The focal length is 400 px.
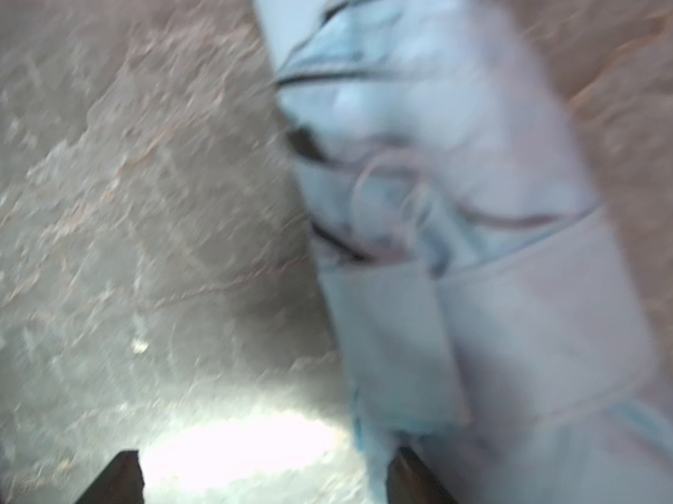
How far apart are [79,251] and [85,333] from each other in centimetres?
2.9

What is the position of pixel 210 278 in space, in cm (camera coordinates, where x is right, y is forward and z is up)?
(-4.5, 13.5, -0.9)

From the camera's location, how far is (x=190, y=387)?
0.452 ft

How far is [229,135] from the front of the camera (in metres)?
0.131

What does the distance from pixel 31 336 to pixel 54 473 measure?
52 mm

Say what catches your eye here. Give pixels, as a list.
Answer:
- pale blue-white folded umbrella [467, 236]

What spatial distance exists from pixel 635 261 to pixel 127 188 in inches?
6.30

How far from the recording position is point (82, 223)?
0.436 ft

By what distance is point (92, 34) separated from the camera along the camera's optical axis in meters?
0.128

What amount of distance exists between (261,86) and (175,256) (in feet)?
0.203

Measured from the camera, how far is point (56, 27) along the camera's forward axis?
128mm

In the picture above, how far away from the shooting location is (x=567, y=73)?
131 mm

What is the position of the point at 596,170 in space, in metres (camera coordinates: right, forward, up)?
(0.072, 0.133, 0.022)

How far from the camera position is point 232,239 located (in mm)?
134

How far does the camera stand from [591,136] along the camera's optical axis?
13.2cm
